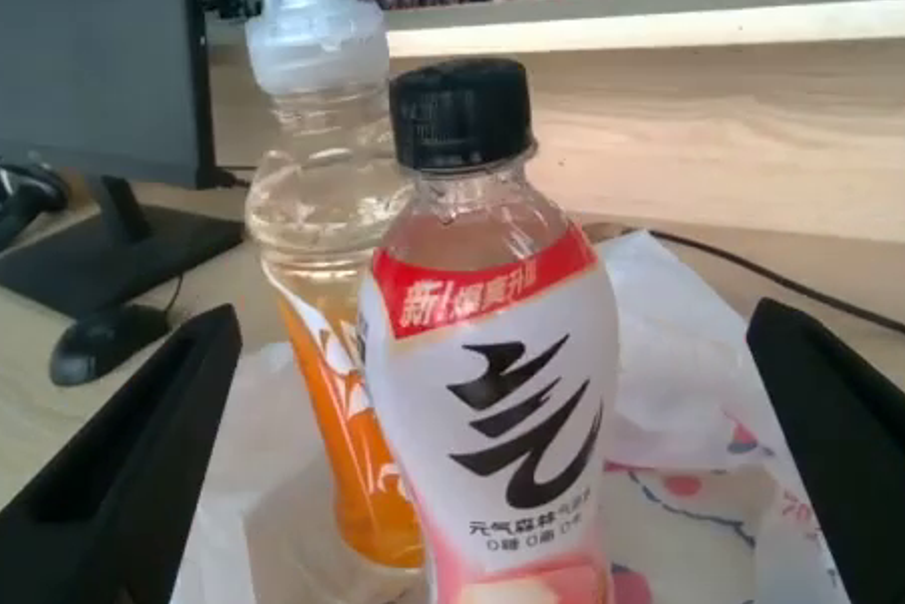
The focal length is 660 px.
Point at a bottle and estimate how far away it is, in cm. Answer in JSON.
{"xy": [486, 293], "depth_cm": 12.3}
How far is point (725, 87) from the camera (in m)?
0.47
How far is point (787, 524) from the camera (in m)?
0.26
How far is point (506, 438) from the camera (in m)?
0.14
